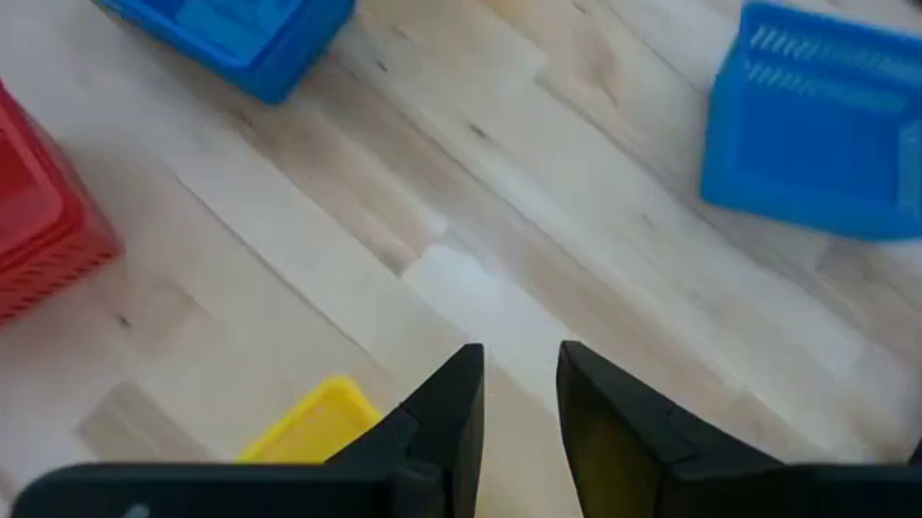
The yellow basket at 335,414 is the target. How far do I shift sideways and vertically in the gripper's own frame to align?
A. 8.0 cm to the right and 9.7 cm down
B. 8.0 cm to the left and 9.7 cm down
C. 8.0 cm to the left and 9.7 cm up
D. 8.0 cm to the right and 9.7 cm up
B
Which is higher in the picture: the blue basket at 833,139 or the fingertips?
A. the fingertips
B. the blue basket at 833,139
B
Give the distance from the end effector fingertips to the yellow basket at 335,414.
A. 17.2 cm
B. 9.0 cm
A
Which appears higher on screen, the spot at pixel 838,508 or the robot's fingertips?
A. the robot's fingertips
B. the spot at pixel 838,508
A
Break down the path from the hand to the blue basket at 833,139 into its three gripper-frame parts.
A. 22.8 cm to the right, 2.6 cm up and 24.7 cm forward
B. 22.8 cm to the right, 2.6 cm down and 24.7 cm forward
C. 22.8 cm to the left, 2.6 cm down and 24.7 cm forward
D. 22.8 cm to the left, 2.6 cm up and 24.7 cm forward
A
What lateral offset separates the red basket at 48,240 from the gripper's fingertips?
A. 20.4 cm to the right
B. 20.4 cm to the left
B
